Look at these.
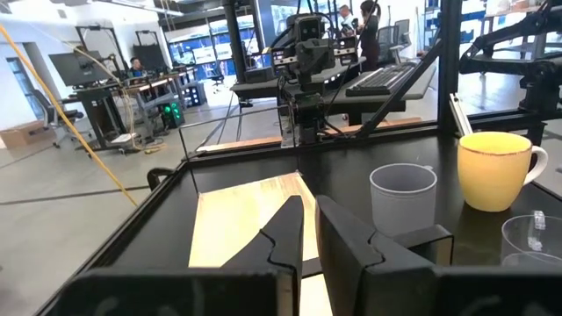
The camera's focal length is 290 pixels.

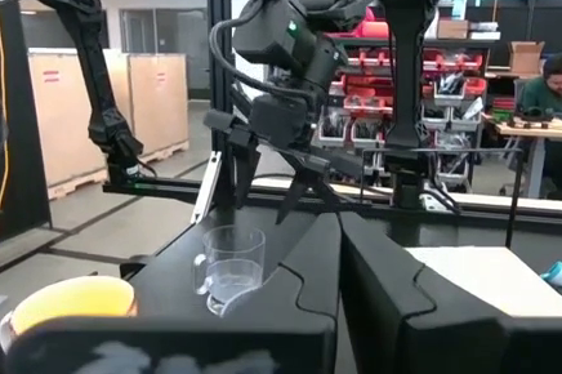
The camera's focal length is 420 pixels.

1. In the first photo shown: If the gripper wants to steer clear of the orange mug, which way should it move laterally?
left
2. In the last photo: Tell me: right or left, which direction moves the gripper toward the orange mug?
left
